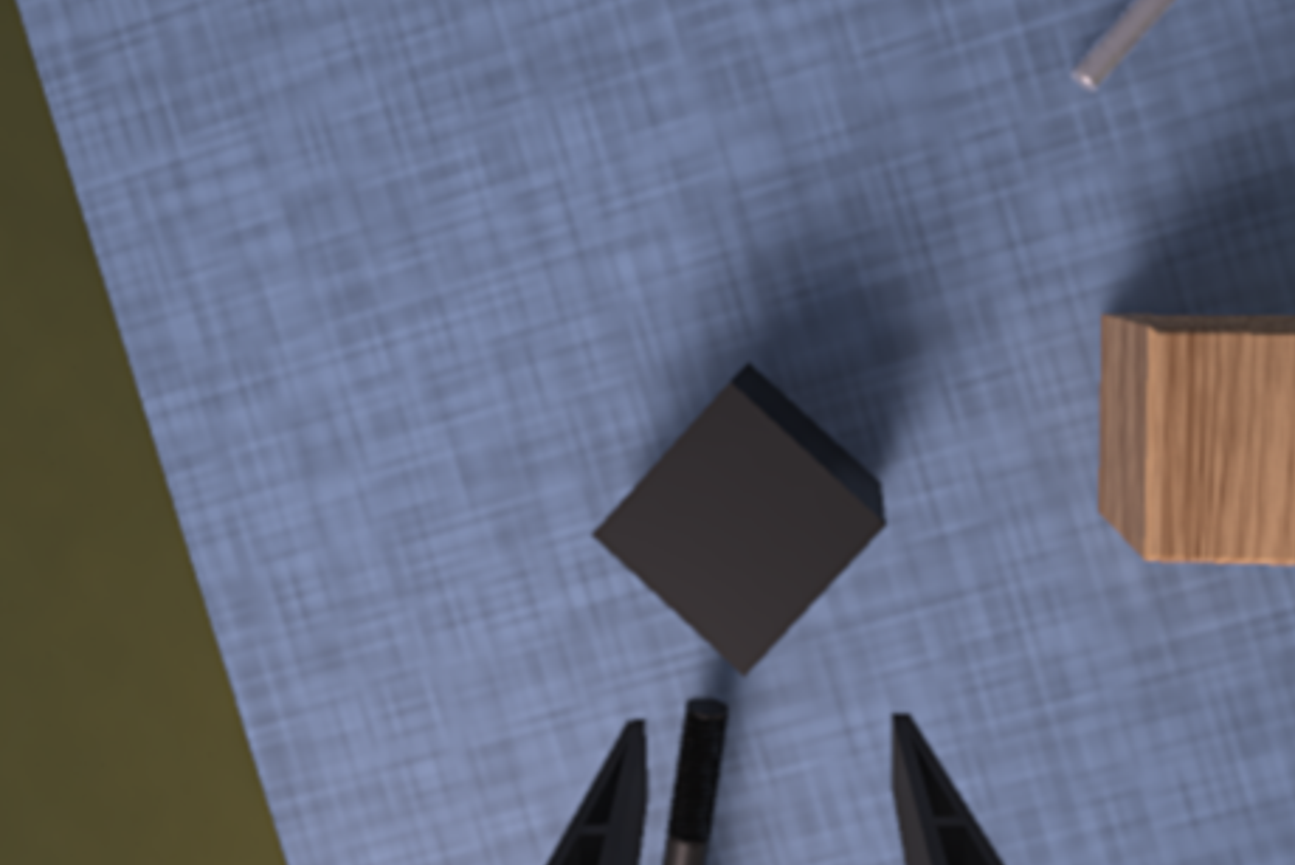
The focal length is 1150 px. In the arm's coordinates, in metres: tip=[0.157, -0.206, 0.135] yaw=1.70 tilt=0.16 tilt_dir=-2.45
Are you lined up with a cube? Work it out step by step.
Cube: pixel (747, 519)
Where the gripper would land: (804, 547)
Gap right in the image ≈ -0.012 m
Gap up in the image ≈ 0.006 m
Image right, in the arm's axes = (cos(yaw), sin(yaw)) = (cos(1.70), sin(1.70)) = (-0.129, 0.992)
Image up, in the arm's axes = (-sin(yaw), cos(yaw)) = (-0.992, -0.129)
Move = gap right × image right + gap up × image up = -0.012 × (-0.129, 0.992) + 0.006 × (-0.992, -0.129) = (-0.004, -0.013) m
Goal = tip + move = (0.157, -0.206) + (-0.004, -0.013) = (0.153, -0.219) m
Length of the move = √((-0.004)² + (-0.013)²) = 0.014 m
Lined up (within 0.02 m)? 0.014 < 0.02, so yes
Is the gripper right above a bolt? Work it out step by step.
Bolt: pixel (688, 843)
Where the gripper would land: (804, 547)
Gap right in the image ≈ -0.032 m
Gap up in the image ≈ -0.084 m
Image right, in the arm's axes = (cos(yaw), sin(yaw)) = (cos(1.70), sin(1.70)) = (-0.129, 0.992)
Image up, in the arm's axes = (-sin(yaw), cos(yaw)) = (-0.992, -0.129)
Move = gap right × image right + gap up × image up = -0.032 × (-0.129, 0.992) + (-0.084) × (-0.992, -0.129) = (0.087, -0.021) m
Goal = tip + move = (0.157, -0.206) + (0.087, -0.021) = (0.244, -0.227) m
Length of the move = √(0.087² + (-0.021)²) = 0.089 m
Lined up (within 0.02 m)? 0.089 ≥ 0.02, so no
